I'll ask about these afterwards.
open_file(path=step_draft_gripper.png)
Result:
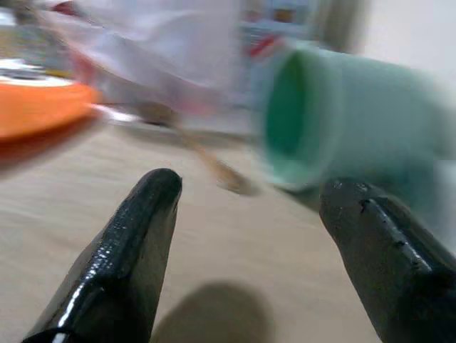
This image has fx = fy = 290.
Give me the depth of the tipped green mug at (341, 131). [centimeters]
It's 14.6 centimetres away.
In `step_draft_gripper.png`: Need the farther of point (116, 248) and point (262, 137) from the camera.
Point (262, 137) is the farther one.
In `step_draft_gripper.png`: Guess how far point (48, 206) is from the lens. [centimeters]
13.9 centimetres, roughly.
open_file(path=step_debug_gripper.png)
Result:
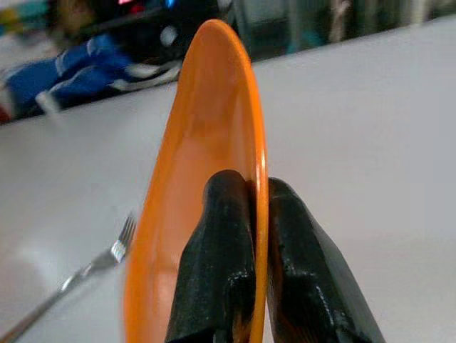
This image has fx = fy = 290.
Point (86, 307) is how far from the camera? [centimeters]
Maybe 24.9 centimetres.
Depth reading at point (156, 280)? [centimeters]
Looks like 19.7 centimetres.
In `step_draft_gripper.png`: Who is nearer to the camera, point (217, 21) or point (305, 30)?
Point (217, 21).
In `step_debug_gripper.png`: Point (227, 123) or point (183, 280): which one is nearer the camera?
That's point (183, 280).
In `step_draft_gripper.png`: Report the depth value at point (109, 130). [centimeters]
Estimated at 24.6 centimetres.
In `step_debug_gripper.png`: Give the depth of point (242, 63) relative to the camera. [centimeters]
The camera is 9.2 centimetres from point (242, 63).
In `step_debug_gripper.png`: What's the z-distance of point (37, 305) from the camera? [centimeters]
Around 26.6 centimetres.
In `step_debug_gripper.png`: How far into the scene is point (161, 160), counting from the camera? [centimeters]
21.9 centimetres or so.
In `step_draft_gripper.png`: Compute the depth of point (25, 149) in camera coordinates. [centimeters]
Its depth is about 19.5 centimetres.
